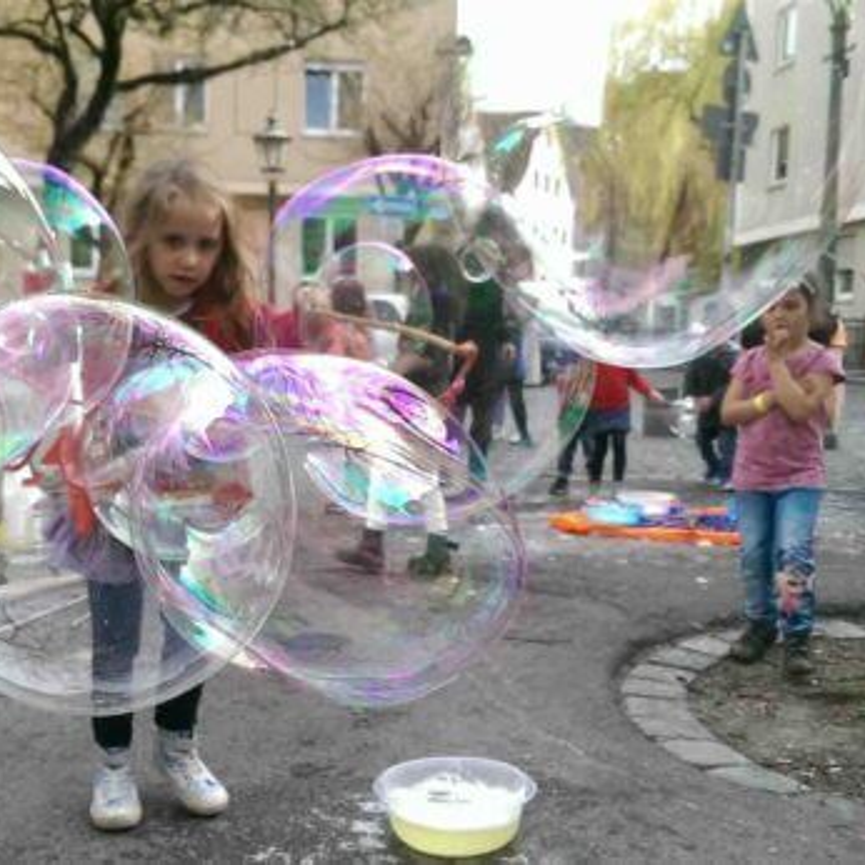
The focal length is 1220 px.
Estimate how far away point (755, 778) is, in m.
3.575
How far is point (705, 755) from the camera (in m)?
3.775
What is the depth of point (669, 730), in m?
3.982
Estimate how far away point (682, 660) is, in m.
4.785
